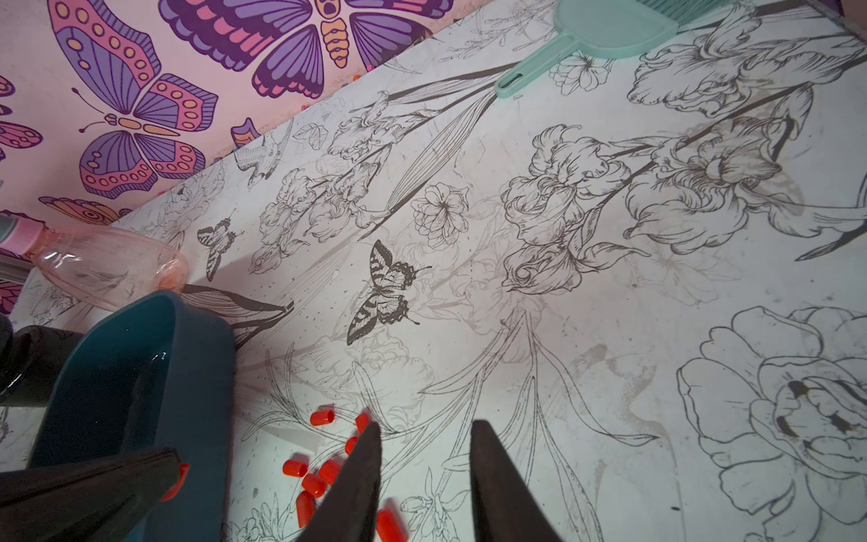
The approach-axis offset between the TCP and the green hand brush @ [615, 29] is 26 cm.
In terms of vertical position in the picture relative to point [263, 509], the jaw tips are further up.
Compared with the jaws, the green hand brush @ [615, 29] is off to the right.
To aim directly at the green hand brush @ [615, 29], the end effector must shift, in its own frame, up.
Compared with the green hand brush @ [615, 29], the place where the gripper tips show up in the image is lower.
